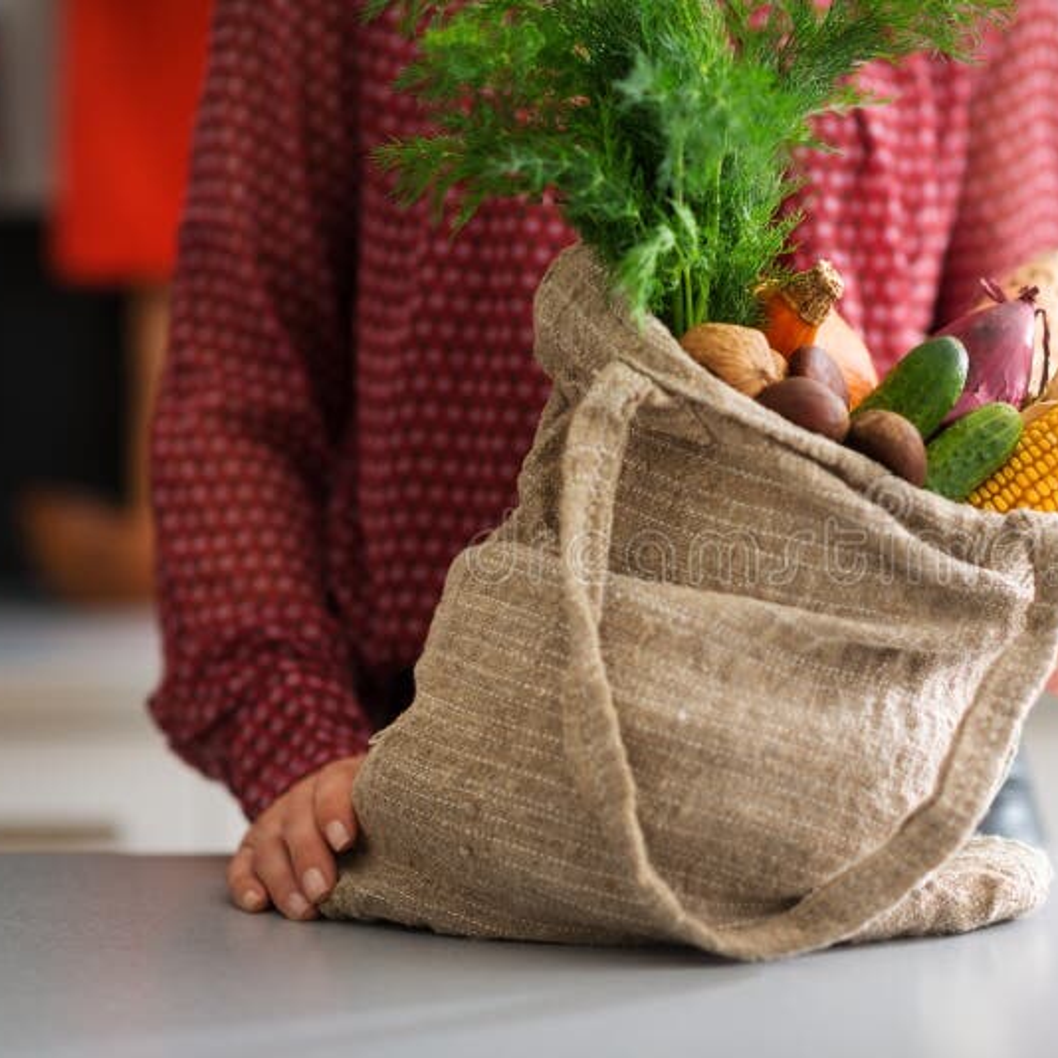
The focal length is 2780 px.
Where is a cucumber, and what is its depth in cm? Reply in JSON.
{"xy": [922, 385], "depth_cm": 136.4}
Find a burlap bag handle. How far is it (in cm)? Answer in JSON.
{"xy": [613, 759], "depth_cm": 128.1}
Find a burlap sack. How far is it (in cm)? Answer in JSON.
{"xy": [712, 682], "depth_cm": 130.4}
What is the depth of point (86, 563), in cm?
337.5
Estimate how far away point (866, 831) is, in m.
1.321
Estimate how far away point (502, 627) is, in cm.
133.5
